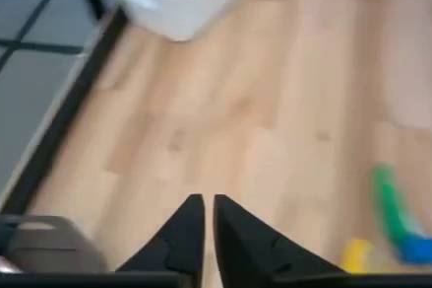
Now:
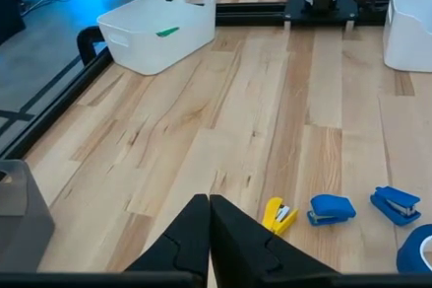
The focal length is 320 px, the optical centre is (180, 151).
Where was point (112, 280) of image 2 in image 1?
on the gripper
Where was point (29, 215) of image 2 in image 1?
hidden
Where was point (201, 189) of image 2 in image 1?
[266, 217]
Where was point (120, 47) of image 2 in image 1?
[141, 7]
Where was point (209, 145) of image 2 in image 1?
[268, 153]
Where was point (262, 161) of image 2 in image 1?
[335, 178]
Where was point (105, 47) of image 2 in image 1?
[117, 0]
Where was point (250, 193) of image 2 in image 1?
[325, 225]
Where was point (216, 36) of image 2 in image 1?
out of view
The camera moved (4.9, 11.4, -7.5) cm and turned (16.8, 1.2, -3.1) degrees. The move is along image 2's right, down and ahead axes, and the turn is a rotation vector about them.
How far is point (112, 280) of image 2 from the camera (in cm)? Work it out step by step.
Same point in image 1: it moves with the camera, so can't triangulate
Depth by eye ≈ 3.5 cm
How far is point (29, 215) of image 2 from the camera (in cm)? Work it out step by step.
Same point in image 1: hidden, so can't triangulate
Depth by eye ≈ 29.7 cm
